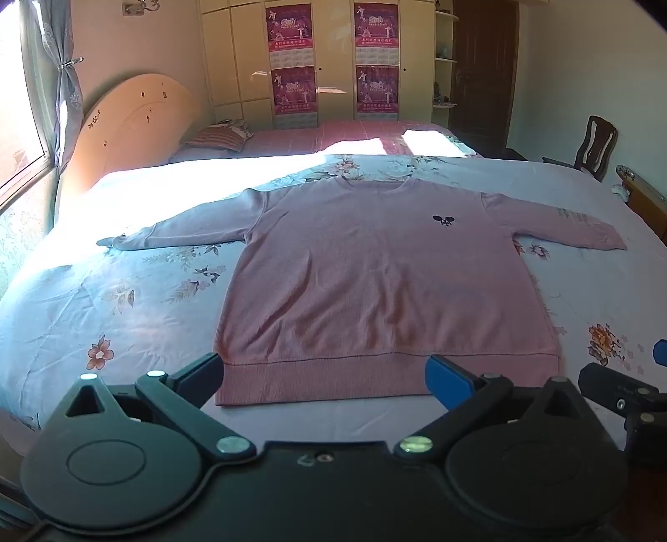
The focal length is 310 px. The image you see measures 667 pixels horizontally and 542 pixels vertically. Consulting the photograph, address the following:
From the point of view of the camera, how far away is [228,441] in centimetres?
6.2

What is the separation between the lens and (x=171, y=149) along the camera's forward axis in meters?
1.734

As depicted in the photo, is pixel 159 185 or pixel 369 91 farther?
pixel 369 91

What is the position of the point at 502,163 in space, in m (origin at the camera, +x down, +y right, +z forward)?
(-0.381, 0.554, 0.819)

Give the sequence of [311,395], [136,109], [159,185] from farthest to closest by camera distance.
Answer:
[136,109] > [159,185] > [311,395]

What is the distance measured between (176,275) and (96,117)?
1187 millimetres

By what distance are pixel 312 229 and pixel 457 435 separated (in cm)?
53.1

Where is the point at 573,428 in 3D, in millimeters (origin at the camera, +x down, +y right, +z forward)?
(36, 62, 53)

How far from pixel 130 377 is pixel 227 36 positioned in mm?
2857

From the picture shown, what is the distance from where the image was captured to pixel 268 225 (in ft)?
1.926

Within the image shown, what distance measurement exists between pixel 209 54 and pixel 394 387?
297.6 cm

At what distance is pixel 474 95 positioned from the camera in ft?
8.885

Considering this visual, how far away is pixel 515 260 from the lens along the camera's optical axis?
1.575 feet

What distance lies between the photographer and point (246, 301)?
0.449 m

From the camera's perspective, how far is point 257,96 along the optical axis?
2404 mm

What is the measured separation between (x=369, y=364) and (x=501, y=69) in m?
3.776

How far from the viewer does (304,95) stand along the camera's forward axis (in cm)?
242.6

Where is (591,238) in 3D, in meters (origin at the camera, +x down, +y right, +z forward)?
(-0.104, 0.615, 0.522)

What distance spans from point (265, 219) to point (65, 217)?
24.34 inches

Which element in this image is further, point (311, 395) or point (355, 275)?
point (355, 275)

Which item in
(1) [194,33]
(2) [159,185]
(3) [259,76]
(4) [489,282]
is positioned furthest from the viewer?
(3) [259,76]

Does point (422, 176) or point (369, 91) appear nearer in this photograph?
point (422, 176)

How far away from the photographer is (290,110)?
2513 mm
